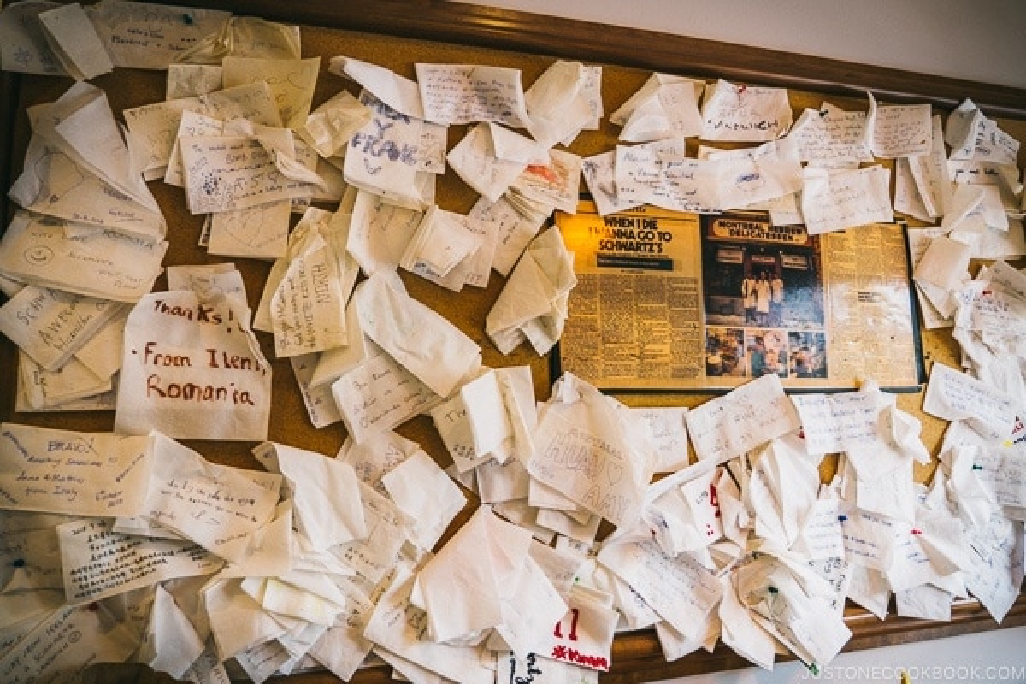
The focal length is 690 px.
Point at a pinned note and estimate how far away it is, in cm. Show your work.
Location: (192, 370)
Endpoints: (129, 320), (265, 428)
Apparent size = √((265 - 129)² + (428 - 320)²) = 174 px
Real size ≈ 18.0 cm
Distance from the camera = focal length × real size / apparent size = 690 × 18.0 / 174 = 71.4 cm
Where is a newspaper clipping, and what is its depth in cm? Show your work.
Location: (737, 301)
Endpoints: (573, 291), (915, 315)
Apparent size = √((915 - 573)² + (315 - 291)²) = 343 px
Real size ≈ 43.5 cm
Distance from the camera = focal length × real size / apparent size = 690 × 43.5 / 343 = 87.5 cm
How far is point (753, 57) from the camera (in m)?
0.884
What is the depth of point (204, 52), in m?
0.718
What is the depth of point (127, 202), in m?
0.696
